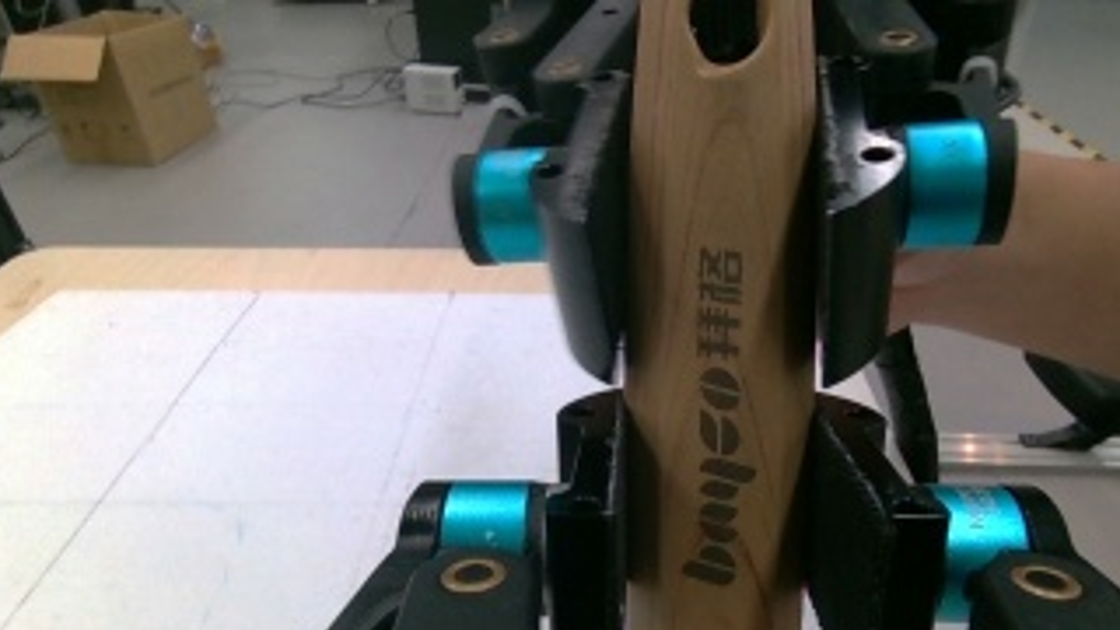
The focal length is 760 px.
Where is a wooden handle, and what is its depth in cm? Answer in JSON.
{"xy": [719, 379], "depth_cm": 8.3}
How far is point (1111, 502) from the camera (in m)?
1.348
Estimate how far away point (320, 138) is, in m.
2.725
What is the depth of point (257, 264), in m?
0.538
